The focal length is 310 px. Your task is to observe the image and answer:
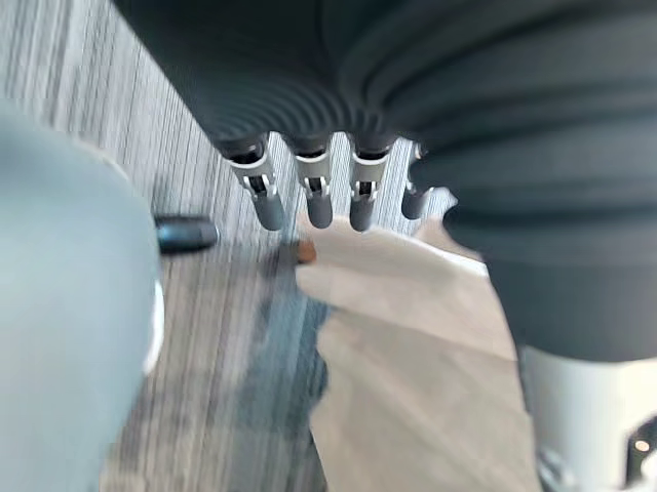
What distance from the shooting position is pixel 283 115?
0.080 meters

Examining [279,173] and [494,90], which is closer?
[494,90]

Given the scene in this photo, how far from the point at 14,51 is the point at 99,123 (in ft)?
0.434

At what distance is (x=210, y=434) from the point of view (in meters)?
0.612

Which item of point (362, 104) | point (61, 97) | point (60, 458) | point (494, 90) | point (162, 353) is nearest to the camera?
point (494, 90)

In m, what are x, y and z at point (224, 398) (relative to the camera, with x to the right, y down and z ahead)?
(-0.222, 0.280, 0.611)

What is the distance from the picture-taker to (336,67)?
0.201 feet

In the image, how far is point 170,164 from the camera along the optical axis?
0.516 meters

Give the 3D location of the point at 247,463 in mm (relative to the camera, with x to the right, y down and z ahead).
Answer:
(-186, 434, 649)

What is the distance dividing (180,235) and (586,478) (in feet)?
1.783

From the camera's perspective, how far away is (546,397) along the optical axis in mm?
68

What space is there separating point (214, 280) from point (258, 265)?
3.27 inches

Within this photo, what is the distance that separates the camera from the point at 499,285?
67 mm

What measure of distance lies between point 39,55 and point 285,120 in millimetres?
595

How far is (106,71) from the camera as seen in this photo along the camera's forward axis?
465 millimetres

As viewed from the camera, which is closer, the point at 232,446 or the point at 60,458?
the point at 60,458

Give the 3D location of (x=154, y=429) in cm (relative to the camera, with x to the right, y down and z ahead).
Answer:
(-33.5, 31.9, 57.1)

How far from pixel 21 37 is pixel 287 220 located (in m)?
0.459

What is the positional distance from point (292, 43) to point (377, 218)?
0.644 metres

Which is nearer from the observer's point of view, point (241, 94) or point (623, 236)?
point (623, 236)

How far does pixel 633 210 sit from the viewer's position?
4.7cm

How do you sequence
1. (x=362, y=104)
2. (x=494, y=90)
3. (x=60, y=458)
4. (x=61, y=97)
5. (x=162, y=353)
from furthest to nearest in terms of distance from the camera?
1. (x=162, y=353)
2. (x=61, y=97)
3. (x=60, y=458)
4. (x=362, y=104)
5. (x=494, y=90)

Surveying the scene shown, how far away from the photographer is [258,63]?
0.211 feet
